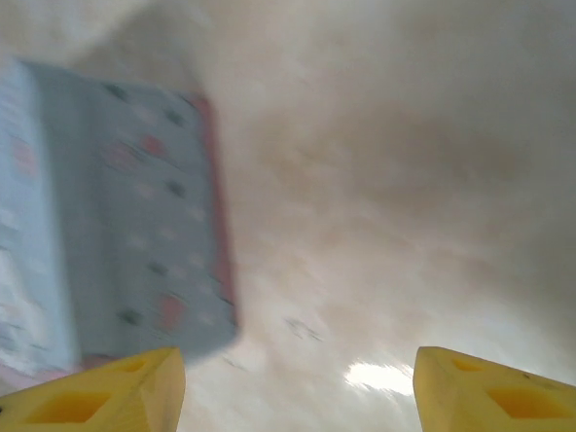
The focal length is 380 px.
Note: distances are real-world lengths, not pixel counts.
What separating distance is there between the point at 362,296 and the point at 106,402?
0.09 meters

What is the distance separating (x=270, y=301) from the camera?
169 millimetres

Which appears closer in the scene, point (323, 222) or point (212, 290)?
point (323, 222)

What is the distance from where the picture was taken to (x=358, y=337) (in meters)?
0.14

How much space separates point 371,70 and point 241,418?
0.562 ft

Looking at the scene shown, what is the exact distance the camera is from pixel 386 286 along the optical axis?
0.13m

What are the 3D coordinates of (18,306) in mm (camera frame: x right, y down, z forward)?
(-110, 37, 156)

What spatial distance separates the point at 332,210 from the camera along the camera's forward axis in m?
0.14

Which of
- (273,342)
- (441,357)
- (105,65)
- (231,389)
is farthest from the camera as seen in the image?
(105,65)

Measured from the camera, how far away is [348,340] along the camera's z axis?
0.473ft

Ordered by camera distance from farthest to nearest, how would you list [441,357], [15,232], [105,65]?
[105,65], [15,232], [441,357]

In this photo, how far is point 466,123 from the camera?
0.11m

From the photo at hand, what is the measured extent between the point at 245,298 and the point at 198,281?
25 mm

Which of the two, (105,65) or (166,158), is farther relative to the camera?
(105,65)

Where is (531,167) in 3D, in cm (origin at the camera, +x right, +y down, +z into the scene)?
(6.5, -1.3, 10.0)

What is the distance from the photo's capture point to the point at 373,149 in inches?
5.10

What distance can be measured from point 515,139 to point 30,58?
0.36 metres

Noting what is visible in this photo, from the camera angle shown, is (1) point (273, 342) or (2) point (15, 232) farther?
(1) point (273, 342)

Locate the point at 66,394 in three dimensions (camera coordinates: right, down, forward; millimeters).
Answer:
(-41, 33, 71)

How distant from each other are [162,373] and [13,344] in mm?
130

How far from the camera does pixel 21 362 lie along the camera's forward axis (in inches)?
6.39

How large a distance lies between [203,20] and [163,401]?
0.16m

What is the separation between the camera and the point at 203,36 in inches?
7.01
